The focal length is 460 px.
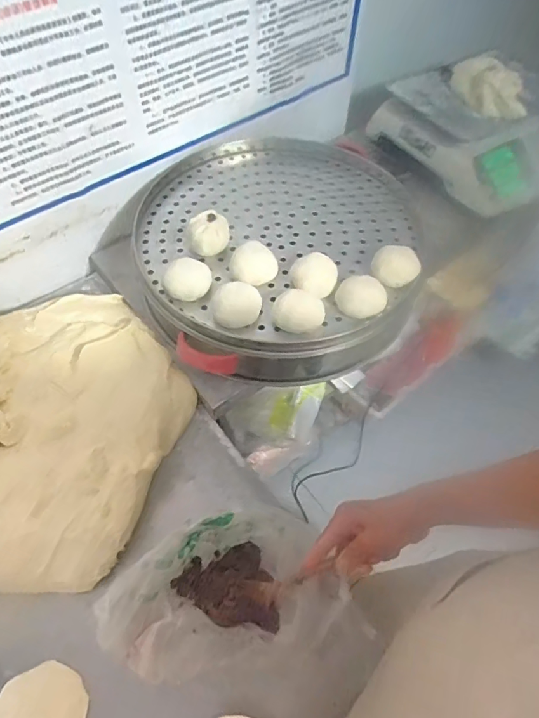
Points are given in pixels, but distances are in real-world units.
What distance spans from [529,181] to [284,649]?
1047 mm

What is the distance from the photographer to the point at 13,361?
2.075ft

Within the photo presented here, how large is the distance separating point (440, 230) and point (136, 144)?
66.6 centimetres

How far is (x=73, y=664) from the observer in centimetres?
52.1

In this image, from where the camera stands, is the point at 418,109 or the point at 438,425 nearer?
the point at 418,109

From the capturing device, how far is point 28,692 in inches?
19.77

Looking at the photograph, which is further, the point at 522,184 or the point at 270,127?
the point at 522,184

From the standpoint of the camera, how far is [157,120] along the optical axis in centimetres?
75.6

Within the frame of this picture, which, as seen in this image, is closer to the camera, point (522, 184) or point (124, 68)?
point (124, 68)

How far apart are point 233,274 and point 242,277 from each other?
0.014 meters

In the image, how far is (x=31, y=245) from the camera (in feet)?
2.498

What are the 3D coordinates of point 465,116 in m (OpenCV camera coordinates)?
(0.398, -0.494, 0.965)

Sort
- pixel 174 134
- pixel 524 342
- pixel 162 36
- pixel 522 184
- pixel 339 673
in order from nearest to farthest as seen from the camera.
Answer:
pixel 339 673, pixel 162 36, pixel 174 134, pixel 522 184, pixel 524 342

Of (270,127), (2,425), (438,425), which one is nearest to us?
(2,425)

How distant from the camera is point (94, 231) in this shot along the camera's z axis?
0.814 meters

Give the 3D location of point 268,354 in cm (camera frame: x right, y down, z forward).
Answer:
(-0.3, -0.5, 64.5)

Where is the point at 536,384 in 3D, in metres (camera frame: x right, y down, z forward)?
(1.035, 0.103, 1.808)

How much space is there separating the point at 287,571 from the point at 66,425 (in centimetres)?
33.2

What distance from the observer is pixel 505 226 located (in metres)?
1.153

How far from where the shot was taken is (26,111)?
62.9 centimetres

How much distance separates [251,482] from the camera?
670mm

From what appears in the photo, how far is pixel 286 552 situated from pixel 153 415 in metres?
0.263

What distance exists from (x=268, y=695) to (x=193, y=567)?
0.167m
